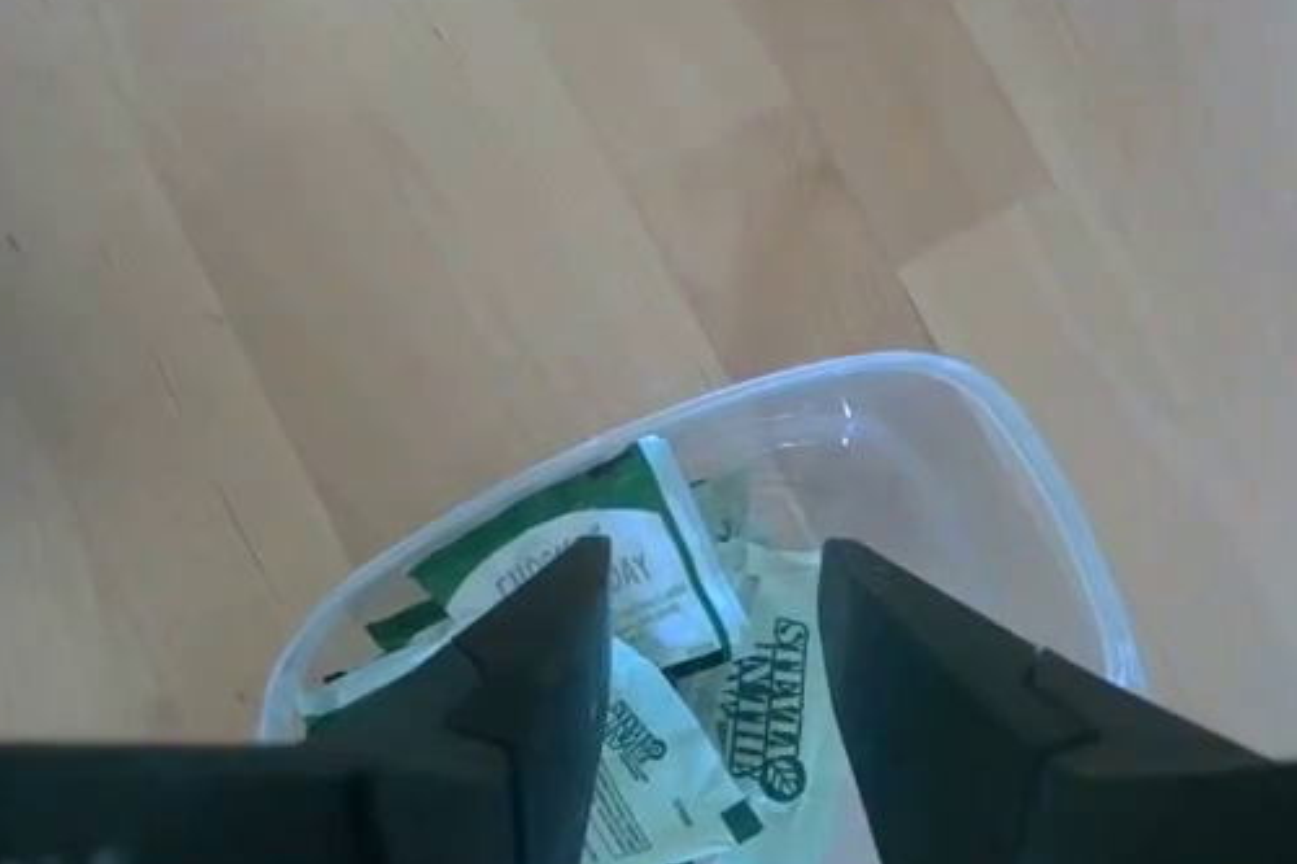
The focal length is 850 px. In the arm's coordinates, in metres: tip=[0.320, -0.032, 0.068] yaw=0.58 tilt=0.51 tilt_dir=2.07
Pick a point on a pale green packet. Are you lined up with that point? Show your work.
Pale green packet: pixel (675, 816)
Where the gripper would land: (687, 588)
Gap right in the picture: about -0.002 m
Gap up in the picture: about -0.041 m
Picture right, in the arm's axes = (cos(yaw), sin(yaw)) = (cos(0.58), sin(0.58)) = (0.836, 0.548)
Picture up, in the arm's axes = (-sin(yaw), cos(yaw)) = (-0.548, 0.836)
Move = gap right * picture right + gap up * picture up = -0.002 * (0.836, 0.548) + (-0.041) * (-0.548, 0.836) = (0.021, -0.035) m
New position = tip + move = (0.320, -0.032) + (0.021, -0.035) = (0.341, -0.067) m
Length of the move = sqrt(0.021^2 + (-0.035)^2) = 0.041 m
Lined up (within 0.02 m)? 0.041 >= 0.02, so no
